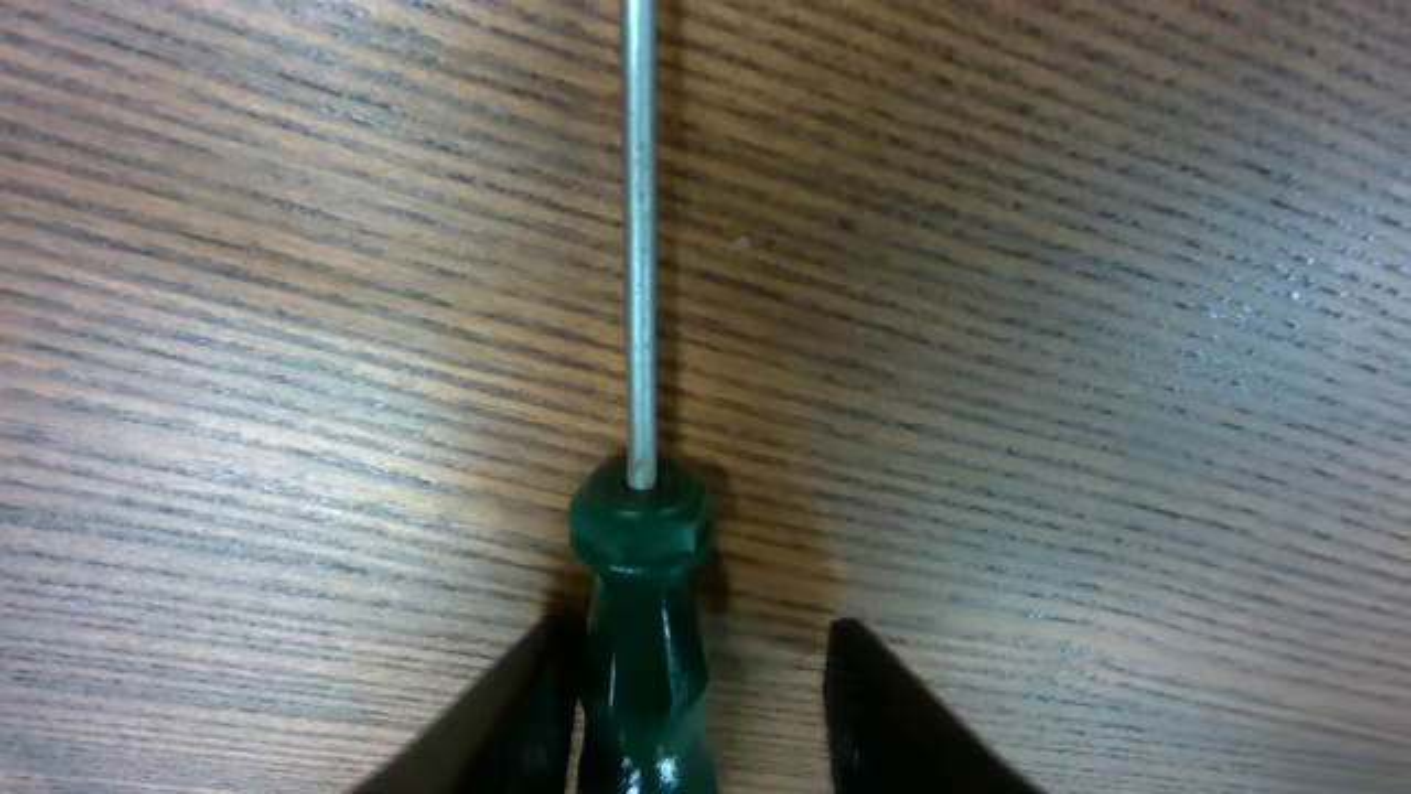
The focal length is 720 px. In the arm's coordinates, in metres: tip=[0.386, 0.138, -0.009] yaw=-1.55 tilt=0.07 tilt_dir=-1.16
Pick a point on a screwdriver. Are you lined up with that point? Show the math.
Screwdriver: pixel (640, 514)
Going straight down, the gripper lands at: (699, 652)
Offset right in the image ≈ -0.006 m
Offset up in the image ≈ 0.026 m
Image right, in the arm's axes = (cos(yaw), sin(yaw)) = (cos(-1.55), sin(-1.55)) = (0.021, -1.000)
Image up, in the arm's axes = (-sin(yaw), cos(yaw)) = (1.000, 0.021)
Move = offset right · image right + offset up · image up = -0.006 · (0.021, -1.000) + 0.026 · (1.000, 0.021) = (0.026, 0.007) m
Goal = tip + move = (0.386, 0.138) + (0.026, 0.007) = (0.412, 0.145) m
Distance to move = √(0.026² + 0.007²) = 0.027 m
Lined up (within 0.02 m)? 0.027 ≥ 0.02, so no
